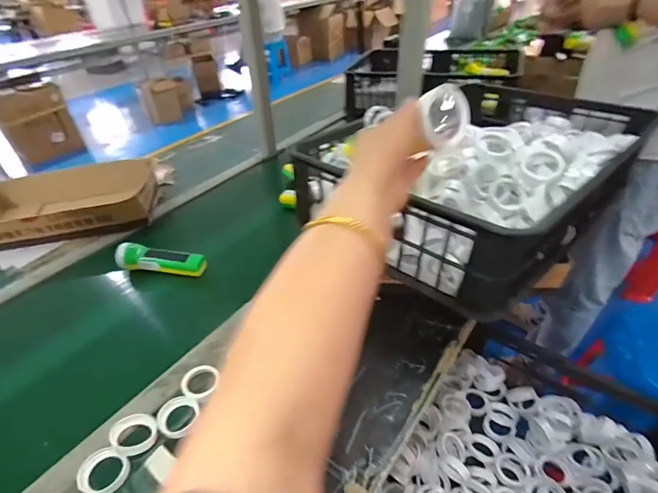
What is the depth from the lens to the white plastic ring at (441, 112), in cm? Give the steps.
Opposite edges: (435, 87), (456, 139)
Physical span across the view ≈ 5.4 cm
Apparent span = √((456 - 435)² + (139 - 87)²) = 56 px
Focal length ≈ 360 px
Depth = focal length · physical span / apparent span = 360 · 5.4 / 56 = 34.7 cm
